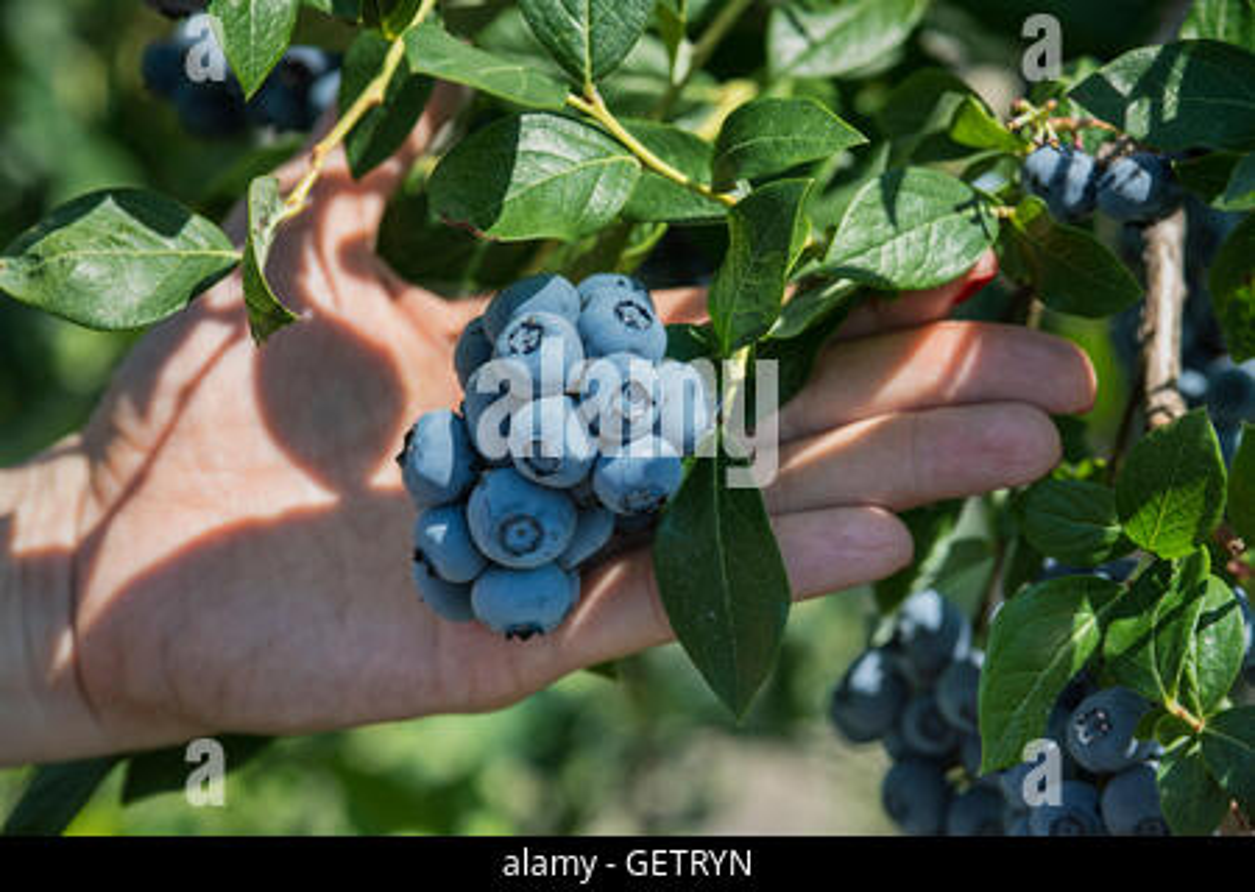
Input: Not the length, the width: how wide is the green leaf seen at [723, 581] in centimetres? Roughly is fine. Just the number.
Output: 2
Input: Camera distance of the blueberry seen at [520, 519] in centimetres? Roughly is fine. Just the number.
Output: 34
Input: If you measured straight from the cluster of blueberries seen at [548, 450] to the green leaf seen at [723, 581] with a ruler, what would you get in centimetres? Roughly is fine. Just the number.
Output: 4
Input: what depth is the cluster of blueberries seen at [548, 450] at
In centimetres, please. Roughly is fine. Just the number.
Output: 33
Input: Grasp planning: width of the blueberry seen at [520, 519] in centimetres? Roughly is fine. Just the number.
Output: 2
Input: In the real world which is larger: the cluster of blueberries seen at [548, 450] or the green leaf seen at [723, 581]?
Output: cluster of blueberries
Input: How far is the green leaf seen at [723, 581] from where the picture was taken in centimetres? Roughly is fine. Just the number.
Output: 34
